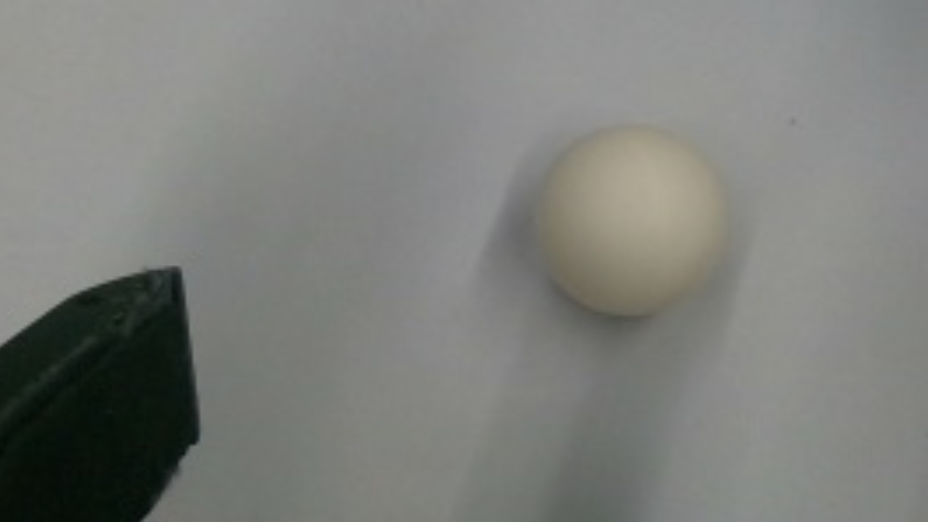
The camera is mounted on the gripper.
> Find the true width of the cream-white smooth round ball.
~3.9 cm
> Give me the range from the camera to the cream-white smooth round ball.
~14.6 cm
